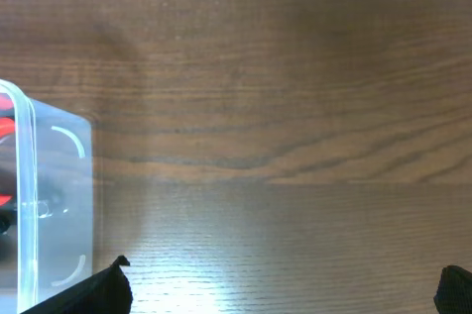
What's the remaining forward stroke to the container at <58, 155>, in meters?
Roughly 0.199 meters.
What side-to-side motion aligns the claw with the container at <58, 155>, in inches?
8.0 inches left.
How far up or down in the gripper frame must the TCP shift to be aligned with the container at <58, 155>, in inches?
1.3 inches down.
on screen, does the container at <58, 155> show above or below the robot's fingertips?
Above.
